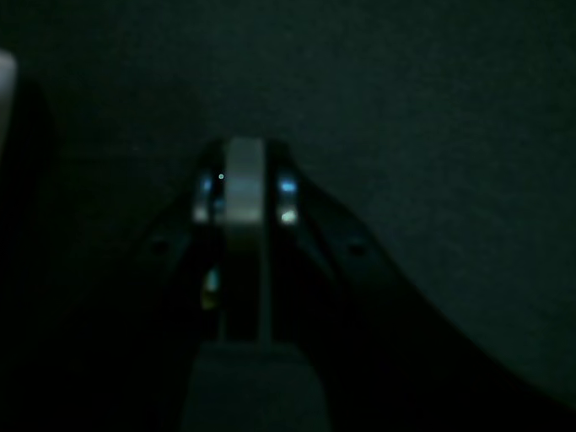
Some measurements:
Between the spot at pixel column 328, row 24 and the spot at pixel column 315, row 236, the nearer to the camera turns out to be the spot at pixel column 315, row 236.
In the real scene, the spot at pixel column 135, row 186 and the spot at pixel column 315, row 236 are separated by 106 mm, point to point.
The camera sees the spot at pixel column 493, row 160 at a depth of 174 mm.
